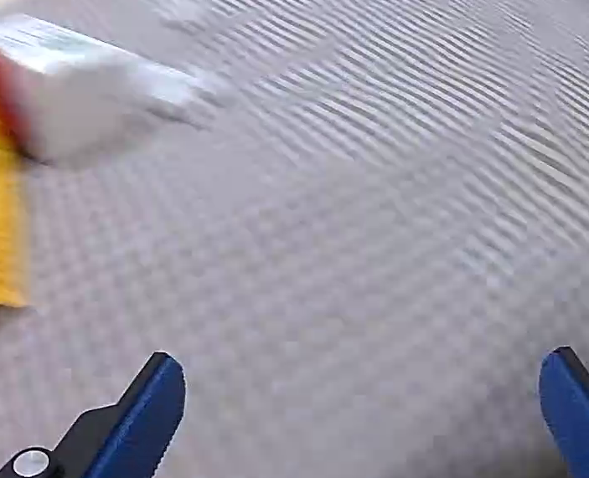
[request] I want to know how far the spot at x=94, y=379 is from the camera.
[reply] 217 millimetres
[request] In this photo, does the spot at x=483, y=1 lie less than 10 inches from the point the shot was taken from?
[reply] No
